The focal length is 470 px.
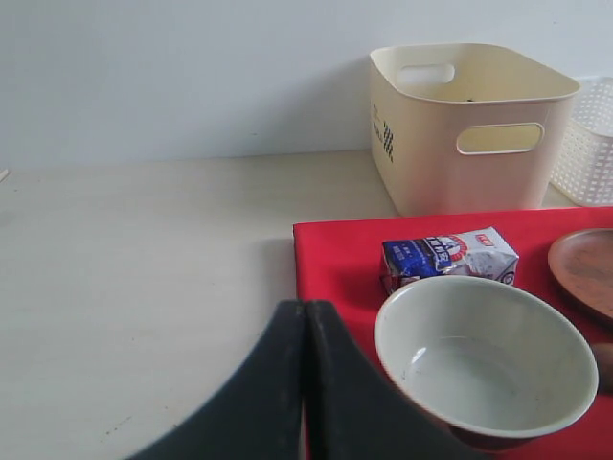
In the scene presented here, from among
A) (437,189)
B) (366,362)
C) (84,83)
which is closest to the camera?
(366,362)

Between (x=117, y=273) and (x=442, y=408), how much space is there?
1.026 ft

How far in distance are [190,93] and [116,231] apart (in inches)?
8.50

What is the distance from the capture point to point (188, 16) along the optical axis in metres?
0.578

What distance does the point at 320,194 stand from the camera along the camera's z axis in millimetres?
575

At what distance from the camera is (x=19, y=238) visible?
51.4cm

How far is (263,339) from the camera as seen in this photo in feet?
0.307

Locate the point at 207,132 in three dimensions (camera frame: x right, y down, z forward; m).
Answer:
(-0.136, -0.106, 0.660)

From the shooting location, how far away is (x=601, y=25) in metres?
0.620

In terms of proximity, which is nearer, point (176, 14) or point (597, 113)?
point (176, 14)

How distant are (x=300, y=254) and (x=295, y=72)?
11.28 inches

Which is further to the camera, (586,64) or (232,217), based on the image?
(586,64)

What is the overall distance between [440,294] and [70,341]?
0.943 feet

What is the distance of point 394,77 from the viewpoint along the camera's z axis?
24.91 inches

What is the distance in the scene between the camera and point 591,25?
0.620m

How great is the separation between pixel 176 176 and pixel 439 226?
352 mm

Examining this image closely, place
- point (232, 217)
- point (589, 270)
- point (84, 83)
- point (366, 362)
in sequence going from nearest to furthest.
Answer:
point (366, 362), point (589, 270), point (232, 217), point (84, 83)

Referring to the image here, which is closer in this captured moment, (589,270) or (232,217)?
(589,270)

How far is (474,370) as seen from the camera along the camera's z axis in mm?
320

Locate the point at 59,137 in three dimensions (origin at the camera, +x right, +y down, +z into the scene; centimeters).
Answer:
(-33.4, -9.7, 64.9)

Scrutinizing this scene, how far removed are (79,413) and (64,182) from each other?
1.284 ft

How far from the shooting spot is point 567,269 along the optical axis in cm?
40.0

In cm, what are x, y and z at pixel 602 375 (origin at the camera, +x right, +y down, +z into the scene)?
(19.3, 10.8, 30.8)
